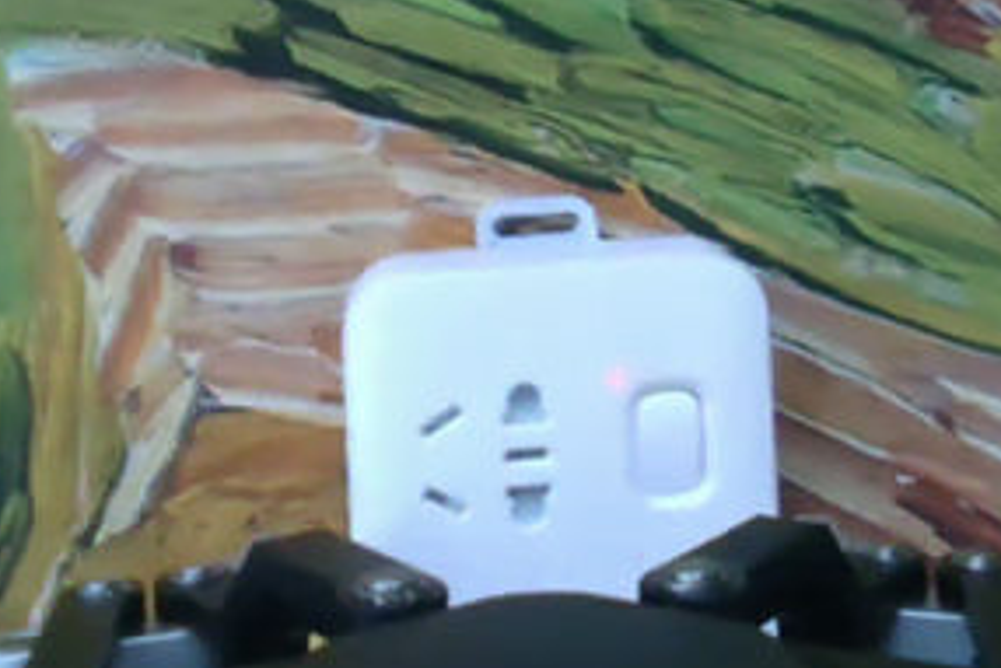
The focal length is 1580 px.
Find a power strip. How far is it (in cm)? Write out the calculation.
Location: (554, 351)
Endpoints: (349, 407), (772, 390)
Apparent size = sqrt((772 - 349)**2 + (407 - 390)**2) = 423 px
Real size ~ 7.0 cm
Distance from the camera = focal length * real size / apparent size = 1580 * 7.0 / 423 = 26.1 cm
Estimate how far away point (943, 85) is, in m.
0.297
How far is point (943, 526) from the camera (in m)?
0.301
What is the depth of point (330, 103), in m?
0.282
